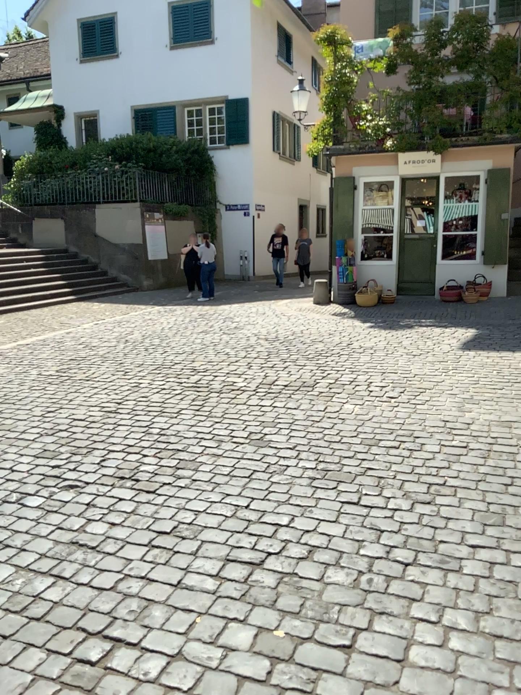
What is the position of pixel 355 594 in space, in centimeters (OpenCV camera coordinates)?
(40, 106, 245)

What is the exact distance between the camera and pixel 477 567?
2.60m

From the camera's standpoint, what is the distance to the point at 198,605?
2432mm

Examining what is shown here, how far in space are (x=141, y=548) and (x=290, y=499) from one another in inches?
35.0

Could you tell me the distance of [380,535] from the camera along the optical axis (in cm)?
289

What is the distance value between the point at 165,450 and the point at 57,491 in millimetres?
858

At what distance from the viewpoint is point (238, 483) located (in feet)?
11.8

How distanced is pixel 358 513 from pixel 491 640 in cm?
103

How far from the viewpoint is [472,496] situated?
3256 millimetres

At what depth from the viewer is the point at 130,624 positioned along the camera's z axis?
7.64 feet

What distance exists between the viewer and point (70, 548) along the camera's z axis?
2.91 m

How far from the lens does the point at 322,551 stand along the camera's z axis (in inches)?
109

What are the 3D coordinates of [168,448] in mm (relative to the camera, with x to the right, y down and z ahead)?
(-689, 756, 4254)

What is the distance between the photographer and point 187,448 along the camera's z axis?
13.9ft

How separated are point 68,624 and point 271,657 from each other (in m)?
0.85

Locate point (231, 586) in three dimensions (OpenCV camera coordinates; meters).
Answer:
(-0.14, 1.06, 2.55)
